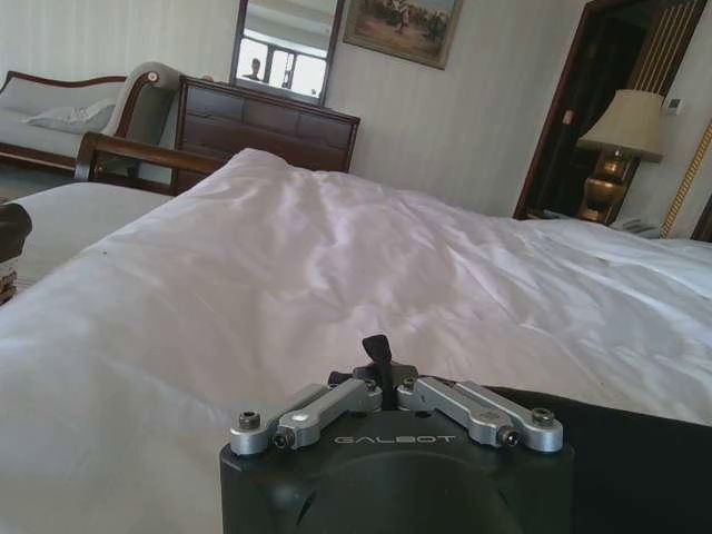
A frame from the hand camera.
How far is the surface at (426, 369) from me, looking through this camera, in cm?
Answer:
The camera is separated from the surface at (426, 369) by 35.0 cm.
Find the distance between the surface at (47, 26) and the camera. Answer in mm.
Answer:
Relative to the camera, the surface at (47, 26) sits at a depth of 2909 mm.
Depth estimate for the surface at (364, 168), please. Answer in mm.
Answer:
The distance between the lens and the surface at (364, 168) is 3535 mm.
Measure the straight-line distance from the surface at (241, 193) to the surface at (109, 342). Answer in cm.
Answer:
The estimated distance from the surface at (109, 342) to the surface at (241, 193) is 58.4 cm.
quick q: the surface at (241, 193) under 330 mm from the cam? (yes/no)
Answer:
no
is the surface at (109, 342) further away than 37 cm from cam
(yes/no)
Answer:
no
